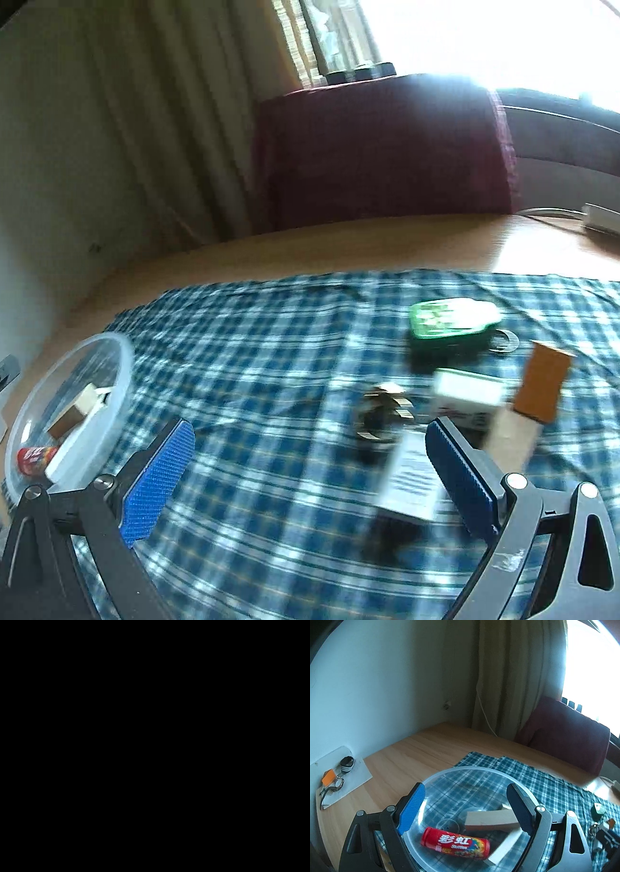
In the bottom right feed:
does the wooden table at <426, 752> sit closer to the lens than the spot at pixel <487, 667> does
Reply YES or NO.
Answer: YES
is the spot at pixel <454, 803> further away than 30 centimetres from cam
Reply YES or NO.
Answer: NO
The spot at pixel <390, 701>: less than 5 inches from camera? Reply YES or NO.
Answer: NO
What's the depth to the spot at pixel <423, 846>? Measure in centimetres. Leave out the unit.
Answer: 11.0
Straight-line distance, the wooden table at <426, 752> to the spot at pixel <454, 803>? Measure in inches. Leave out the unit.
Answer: 7.8
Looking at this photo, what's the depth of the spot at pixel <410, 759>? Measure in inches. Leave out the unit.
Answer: 12.0
